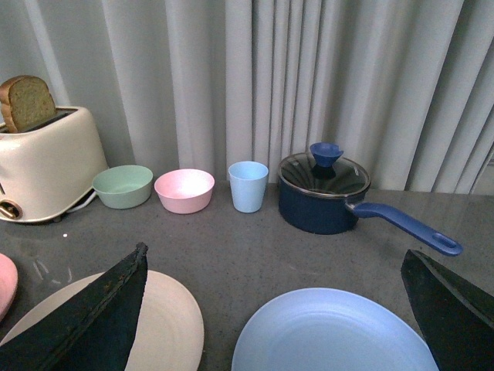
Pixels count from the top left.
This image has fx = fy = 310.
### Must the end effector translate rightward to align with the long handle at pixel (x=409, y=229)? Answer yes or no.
yes

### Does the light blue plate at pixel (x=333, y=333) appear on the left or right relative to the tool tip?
Hmm, right.

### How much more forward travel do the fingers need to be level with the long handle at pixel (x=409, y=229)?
The long handle at pixel (x=409, y=229): 27.6 centimetres.

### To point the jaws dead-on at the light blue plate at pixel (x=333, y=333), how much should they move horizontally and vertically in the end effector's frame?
Move the gripper 9.7 centimetres right and 27.1 centimetres down.

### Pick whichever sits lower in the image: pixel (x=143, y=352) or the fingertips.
In the image, pixel (x=143, y=352) appears lower than the fingertips.

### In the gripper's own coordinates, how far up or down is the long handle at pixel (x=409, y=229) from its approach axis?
The up/down offset of the long handle at pixel (x=409, y=229) from the tool axis, in the gripper's frame, is 19.9 centimetres down.

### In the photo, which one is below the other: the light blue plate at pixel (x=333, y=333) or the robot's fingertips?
In the photo, the light blue plate at pixel (x=333, y=333) is below the robot's fingertips.

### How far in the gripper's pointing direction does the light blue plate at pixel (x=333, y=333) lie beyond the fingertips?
It's 16.1 centimetres.

